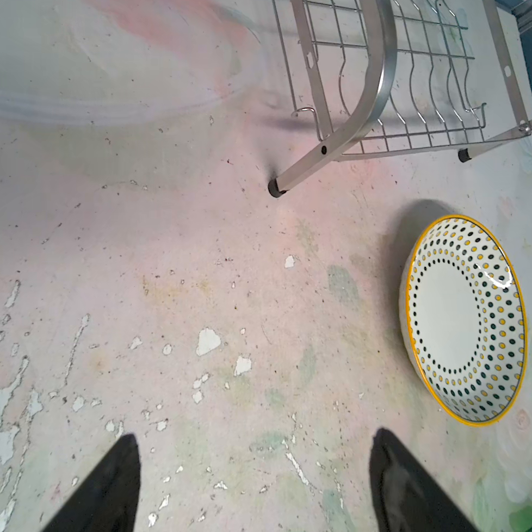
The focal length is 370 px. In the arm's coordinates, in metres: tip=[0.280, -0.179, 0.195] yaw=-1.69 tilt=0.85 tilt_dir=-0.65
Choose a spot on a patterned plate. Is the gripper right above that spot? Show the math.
Patterned plate: pixel (461, 304)
Going straight down, the gripper lands at: (121, 366)
Gap right in the picture ≈ 0.365 m
Gap up in the picture ≈ 0.047 m
Picture right, in the arm's axes = (cos(yaw), sin(yaw)) = (cos(-1.69), sin(-1.69)) = (-0.119, -0.993)
Picture up, in the arm's axes = (-sin(yaw), cos(yaw)) = (0.993, -0.119)
Move = gap right * picture right + gap up * picture up = 0.365 * (-0.119, -0.993) + 0.047 * (0.993, -0.119) = (0.003, -0.368) m
Target = tip + move = (0.280, -0.179) + (0.003, -0.368) = (0.283, -0.547) m
Distance to move = sqrt(0.003^2 + (-0.368)^2) = 0.368 m
Lined up (within 0.02 m)? 0.368 >= 0.02, so no
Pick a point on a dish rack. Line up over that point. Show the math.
Dish rack: pixel (385, 59)
Going straight down, the gripper lands at: (121, 366)
Gap right in the picture ≈ 0.102 m
Gap up in the picture ≈ 0.163 m
Picture right, in the arm's axes = (cos(yaw), sin(yaw)) = (cos(-1.69), sin(-1.69)) = (-0.119, -0.993)
Picture up, in the arm's axes = (-sin(yaw), cos(yaw)) = (0.993, -0.119)
Move = gap right * picture right + gap up * picture up = 0.102 * (-0.119, -0.993) + 0.163 * (0.993, -0.119) = (0.150, -0.121) m
Target = tip + move = (0.280, -0.179) + (0.150, -0.121) = (0.430, -0.300) m
Distance to move = sqrt(0.150^2 + (-0.121)^2) = 0.193 m
Already lined up (within 0.02 m)? 0.193 >= 0.02, so no
